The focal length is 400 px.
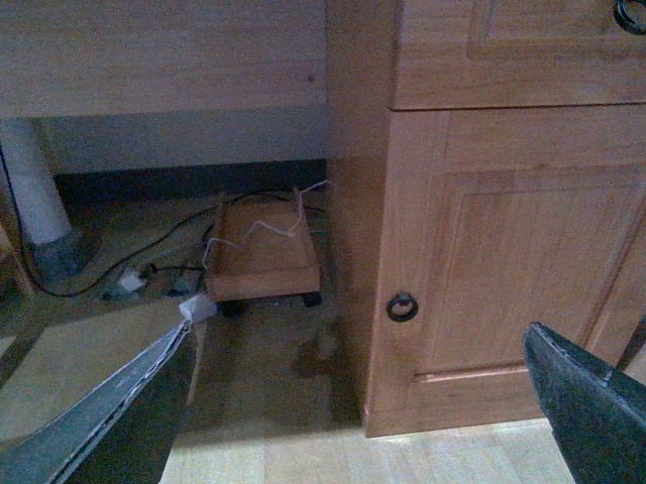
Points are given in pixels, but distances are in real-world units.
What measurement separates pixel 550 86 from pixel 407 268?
0.234 metres

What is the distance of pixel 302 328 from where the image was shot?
958 mm

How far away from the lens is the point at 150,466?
8.0 centimetres

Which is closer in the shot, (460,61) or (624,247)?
(460,61)

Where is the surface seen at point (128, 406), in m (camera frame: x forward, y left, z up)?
(0.071, 0.035, -0.029)

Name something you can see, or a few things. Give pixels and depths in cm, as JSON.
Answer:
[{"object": "cabinet door", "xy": [505, 262], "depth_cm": 48.6}]

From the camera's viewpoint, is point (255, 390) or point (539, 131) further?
point (255, 390)

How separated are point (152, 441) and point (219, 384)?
78.7cm

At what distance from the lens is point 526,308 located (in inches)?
20.89

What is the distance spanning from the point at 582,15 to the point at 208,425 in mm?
768

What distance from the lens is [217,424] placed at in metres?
0.714

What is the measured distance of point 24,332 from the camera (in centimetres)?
102.3

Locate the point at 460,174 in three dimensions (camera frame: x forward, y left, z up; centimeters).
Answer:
(41.4, -14.2, 7.4)

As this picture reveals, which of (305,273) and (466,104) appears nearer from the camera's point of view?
(466,104)

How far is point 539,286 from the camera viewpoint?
0.513m

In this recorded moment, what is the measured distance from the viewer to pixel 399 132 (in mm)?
381

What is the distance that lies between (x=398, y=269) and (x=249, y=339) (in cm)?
55.8

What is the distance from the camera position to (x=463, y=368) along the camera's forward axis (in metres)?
0.581
